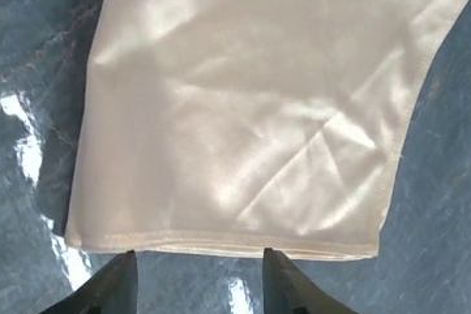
Query: What's the along-axis gap between the gripper tips and the cloth at <277, 21>? Answer in centimeters. Digits only.
Result: 16.4
Query: Operator question: is the cloth at <277, 21> on the right of the gripper?
Result: yes
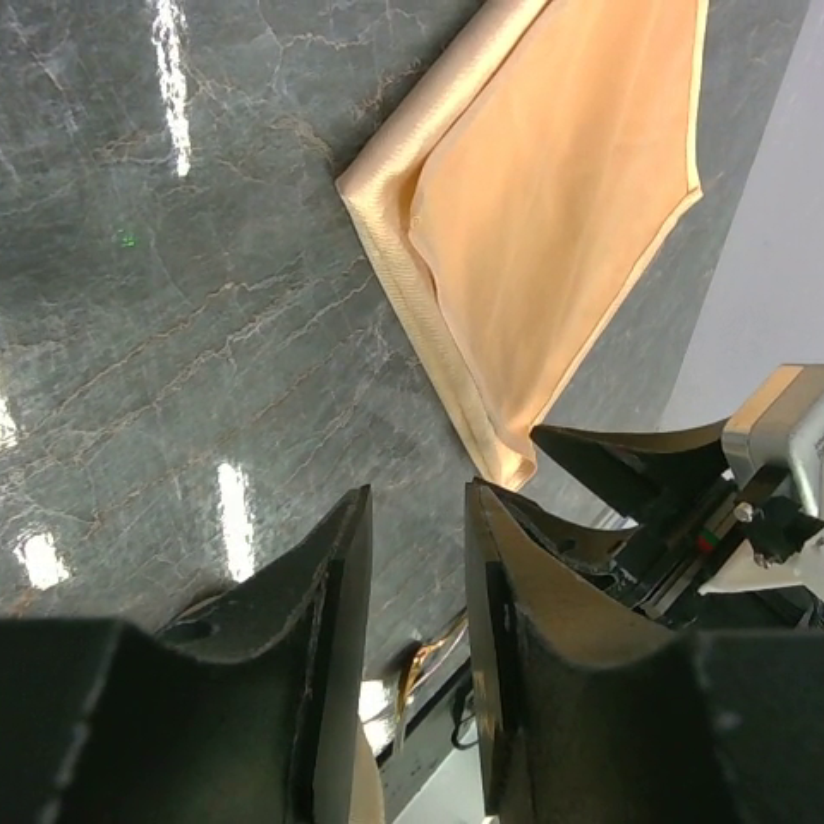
Query: What's the along-axis gap between the gripper tips and the cloth at <522, 187>? Answer in centimeters. Digits only.
Result: 17.5
Query: Operator question: is the cloth at <522, 187> on the right of the gripper?
Result: yes
